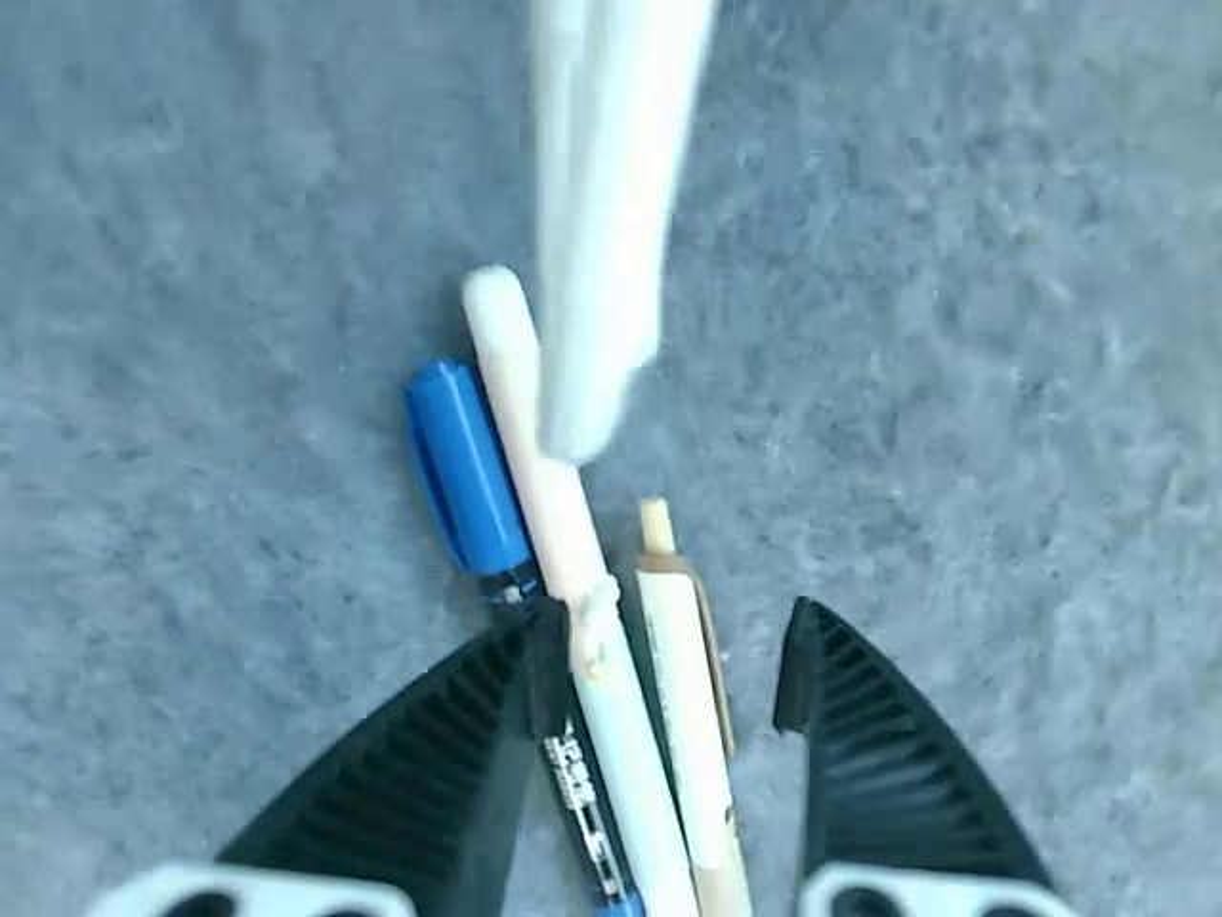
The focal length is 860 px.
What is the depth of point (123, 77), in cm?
15.2
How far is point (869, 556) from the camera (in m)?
0.180
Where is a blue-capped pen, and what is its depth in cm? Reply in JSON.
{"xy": [464, 467], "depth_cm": 15.8}
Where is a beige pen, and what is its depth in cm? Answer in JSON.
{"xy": [684, 669], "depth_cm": 17.1}
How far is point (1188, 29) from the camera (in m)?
0.174
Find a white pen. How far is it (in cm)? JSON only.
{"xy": [545, 478], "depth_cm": 16.1}
